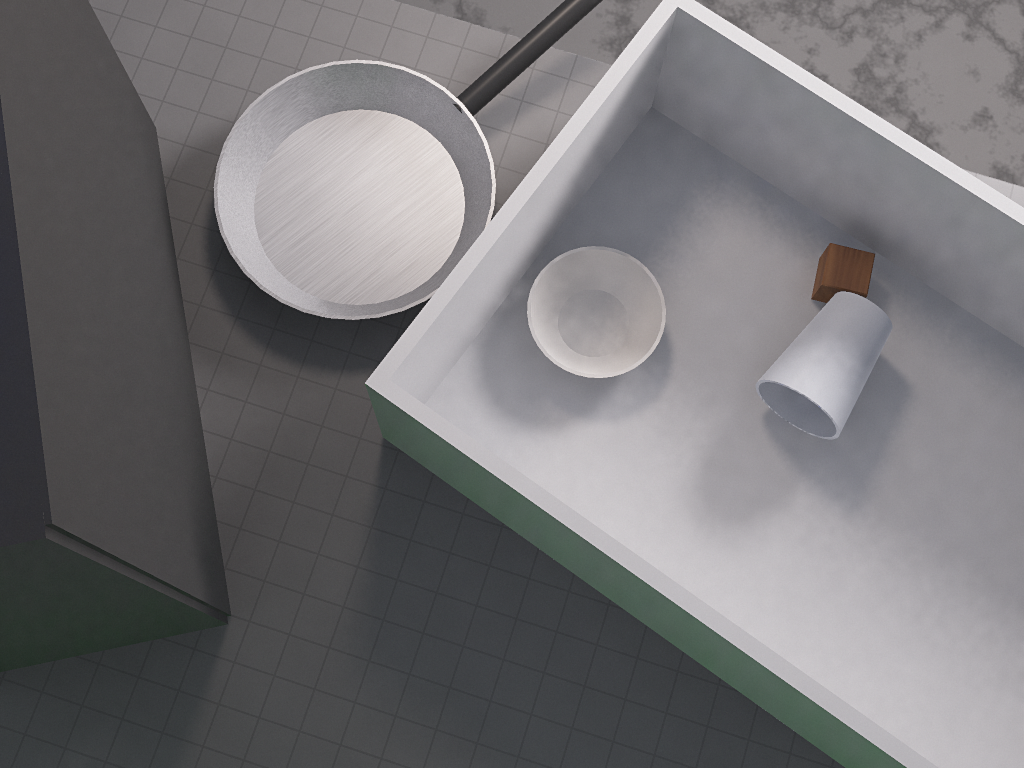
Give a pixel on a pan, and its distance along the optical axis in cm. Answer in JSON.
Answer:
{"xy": [365, 180], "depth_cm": 116.2}

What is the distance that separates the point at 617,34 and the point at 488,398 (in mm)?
1067

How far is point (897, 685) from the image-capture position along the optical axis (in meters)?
1.055

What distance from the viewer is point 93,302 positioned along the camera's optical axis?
798 millimetres

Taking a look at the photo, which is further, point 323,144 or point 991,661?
point 323,144

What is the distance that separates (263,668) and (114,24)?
602 millimetres

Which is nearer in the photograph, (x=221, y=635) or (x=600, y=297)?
(x=221, y=635)

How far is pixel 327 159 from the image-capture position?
3.827 feet

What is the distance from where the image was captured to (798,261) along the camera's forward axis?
1150mm

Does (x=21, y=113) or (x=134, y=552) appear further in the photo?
(x=134, y=552)

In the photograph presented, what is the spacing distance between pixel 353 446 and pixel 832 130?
467 millimetres

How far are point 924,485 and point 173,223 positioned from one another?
0.685m

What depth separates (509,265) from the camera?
1067 mm

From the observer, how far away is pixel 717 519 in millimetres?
1088

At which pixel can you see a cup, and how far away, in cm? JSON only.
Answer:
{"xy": [827, 366], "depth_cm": 104.6}

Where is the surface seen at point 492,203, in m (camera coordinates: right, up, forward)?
(-0.017, 0.154, 1.114)

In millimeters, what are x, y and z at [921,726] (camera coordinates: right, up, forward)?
(327, -274, 1046)

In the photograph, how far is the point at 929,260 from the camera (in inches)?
43.70

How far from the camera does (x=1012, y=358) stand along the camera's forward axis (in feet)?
3.709
